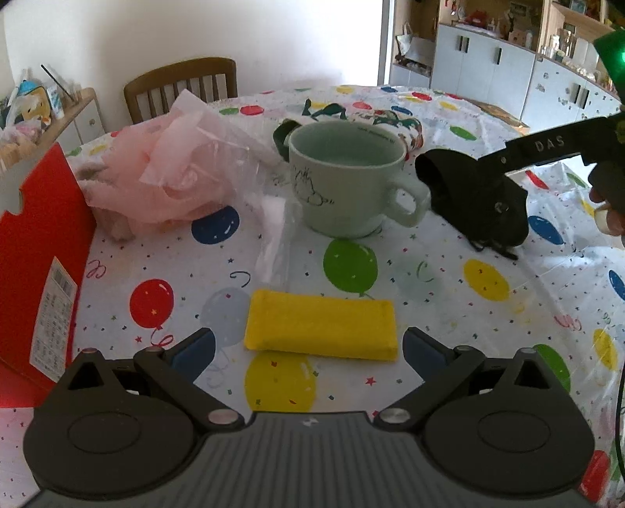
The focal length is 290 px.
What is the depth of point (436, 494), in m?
0.033
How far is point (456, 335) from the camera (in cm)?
17.2
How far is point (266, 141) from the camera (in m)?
0.356
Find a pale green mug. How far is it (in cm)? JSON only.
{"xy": [348, 177], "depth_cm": 17.7}
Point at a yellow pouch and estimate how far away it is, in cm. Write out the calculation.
Pixel: (283, 321)
Edge pixels: (248, 318), (395, 331)
Span in the image = √((395 − 248)² + (331 − 318)²) = 148 px
Actual span ≈ 8.9 cm
Distance = focal length × actual span / span in the image = 290 × 8.9 / 148 = 17.4 cm
